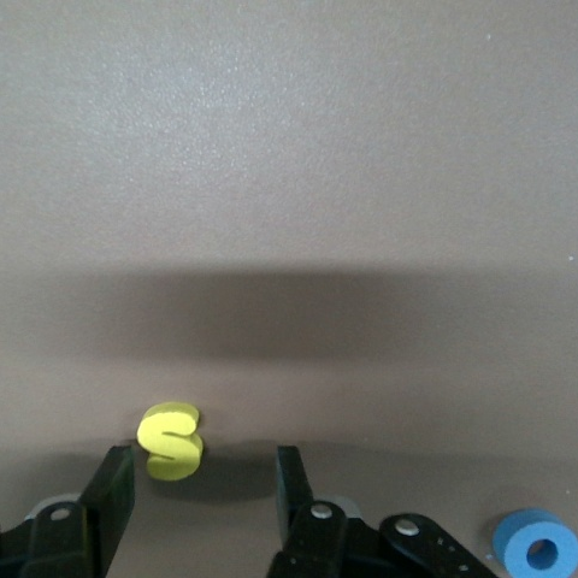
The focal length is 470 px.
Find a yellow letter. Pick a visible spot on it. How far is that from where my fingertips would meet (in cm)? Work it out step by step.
Where the fingertips would meet: at (203, 470), depth ≈ 16.4 cm
Yellow letter: at (169, 426), depth ≈ 15.2 cm
Ahead = object depth − fingertip depth = 15.2 − 16.4 = -1.2 cm
Right of the fingertips ≈ -1.0 cm
Down from the fingertips ≈ -1.9 cm
Distance = √(ahead² + right² + down²) = √((-1.2)² + (-1.0)² + (-1.9)²) = 2.5 cm
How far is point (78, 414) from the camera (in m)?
0.159
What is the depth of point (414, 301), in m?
0.149
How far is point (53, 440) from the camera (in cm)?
16.1
